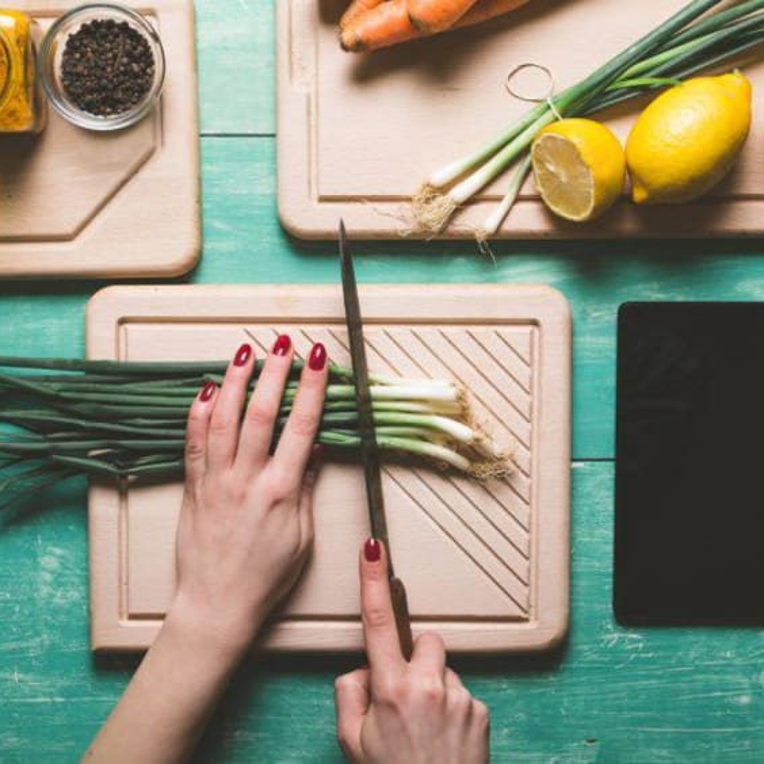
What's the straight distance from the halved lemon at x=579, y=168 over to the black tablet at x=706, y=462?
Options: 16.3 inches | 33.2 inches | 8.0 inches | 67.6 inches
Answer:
8.0 inches
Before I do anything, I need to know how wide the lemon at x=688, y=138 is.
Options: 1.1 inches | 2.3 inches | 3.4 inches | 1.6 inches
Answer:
2.3 inches
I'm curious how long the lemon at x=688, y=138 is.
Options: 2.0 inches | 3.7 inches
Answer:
3.7 inches
